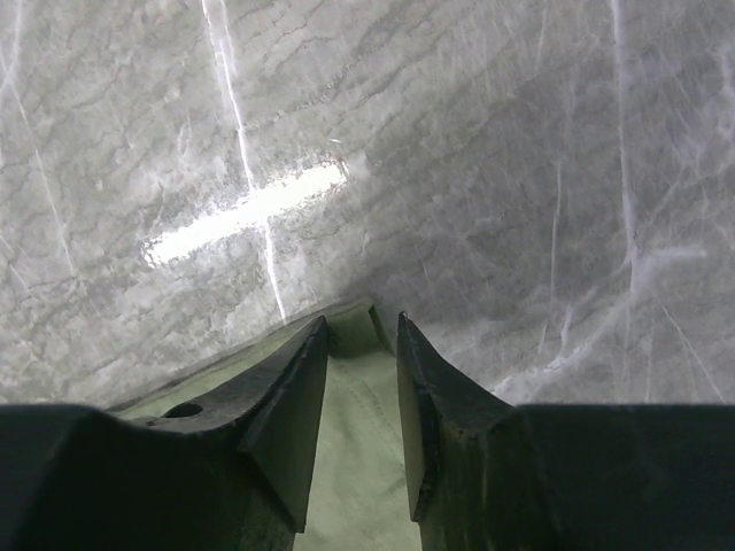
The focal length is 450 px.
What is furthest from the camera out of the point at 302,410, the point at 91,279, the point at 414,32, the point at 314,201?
the point at 91,279

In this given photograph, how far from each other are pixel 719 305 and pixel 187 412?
0.16 metres

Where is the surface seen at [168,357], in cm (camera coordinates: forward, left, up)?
(17.6, 8.1, -3.3)

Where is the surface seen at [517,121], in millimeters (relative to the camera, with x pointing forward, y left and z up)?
(132, -41, 45)

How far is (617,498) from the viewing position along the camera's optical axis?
0.03 meters

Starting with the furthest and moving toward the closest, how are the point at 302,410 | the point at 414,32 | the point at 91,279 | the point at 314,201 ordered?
the point at 91,279
the point at 314,201
the point at 414,32
the point at 302,410

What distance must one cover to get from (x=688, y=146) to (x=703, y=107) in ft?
0.04

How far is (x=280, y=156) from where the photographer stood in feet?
0.47

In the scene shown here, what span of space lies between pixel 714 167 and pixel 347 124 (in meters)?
0.11

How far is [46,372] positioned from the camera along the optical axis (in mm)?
186

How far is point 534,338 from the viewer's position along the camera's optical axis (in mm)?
154

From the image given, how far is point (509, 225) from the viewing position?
0.14m

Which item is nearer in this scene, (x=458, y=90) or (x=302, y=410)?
(x=302, y=410)

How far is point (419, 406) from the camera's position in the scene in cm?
7.9

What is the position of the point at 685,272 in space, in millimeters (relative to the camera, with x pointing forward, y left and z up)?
(141, -97, 0)

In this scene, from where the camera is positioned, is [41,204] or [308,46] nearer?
[308,46]

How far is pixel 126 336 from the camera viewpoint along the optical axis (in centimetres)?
17.5

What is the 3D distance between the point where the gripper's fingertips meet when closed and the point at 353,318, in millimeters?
8

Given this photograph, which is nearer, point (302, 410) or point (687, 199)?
point (302, 410)

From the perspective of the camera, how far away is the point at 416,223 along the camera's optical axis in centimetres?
14.6

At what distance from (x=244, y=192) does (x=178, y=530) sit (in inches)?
4.55

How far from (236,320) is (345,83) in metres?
0.09

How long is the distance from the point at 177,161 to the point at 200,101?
2.1cm

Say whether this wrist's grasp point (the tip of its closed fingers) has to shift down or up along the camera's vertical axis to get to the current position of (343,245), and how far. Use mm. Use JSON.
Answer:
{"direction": "up", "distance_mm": 28}

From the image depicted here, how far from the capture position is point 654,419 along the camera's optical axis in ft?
0.11

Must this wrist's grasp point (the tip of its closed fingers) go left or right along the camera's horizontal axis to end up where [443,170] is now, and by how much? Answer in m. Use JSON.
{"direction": "right", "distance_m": 0.026}

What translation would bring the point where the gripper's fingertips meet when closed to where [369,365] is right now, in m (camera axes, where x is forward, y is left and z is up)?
(0.014, -0.003, -0.015)
